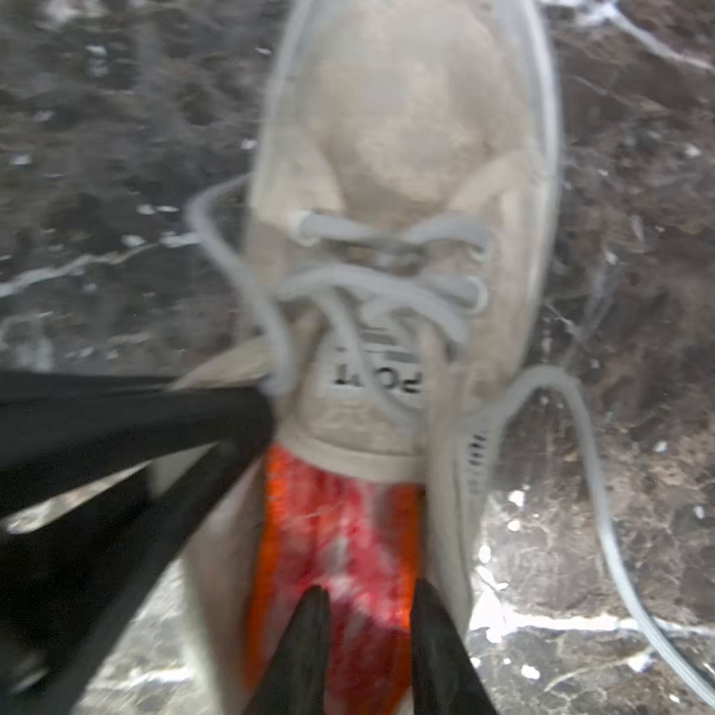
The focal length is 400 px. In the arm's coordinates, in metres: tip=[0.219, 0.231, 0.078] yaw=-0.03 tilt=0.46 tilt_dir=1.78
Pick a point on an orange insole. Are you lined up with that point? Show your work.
Orange insole: at (339, 532)
Spot straight below the gripper: (377, 553)
Offset right in the image ~ -0.011 m
Offset up in the image ~ 0.005 m
Image right, in the arm's axes = (cos(yaw), sin(yaw)) = (cos(-0.03), sin(-0.03)) = (1.000, -0.030)
Image up, in the arm's axes = (-sin(yaw), cos(yaw)) = (0.030, 1.000)
Move = offset right * image right + offset up * image up = -0.011 * (1.000, -0.030) + 0.005 * (0.030, 1.000) = (-0.011, 0.005) m
Target = tip + move = (0.219, 0.231) + (-0.011, 0.005) = (0.208, 0.236) m
Length of the move = sqrt((-0.011)**2 + 0.005**2) = 0.012 m
Lined up (within 0.02 m)? 0.012 < 0.02, so yes
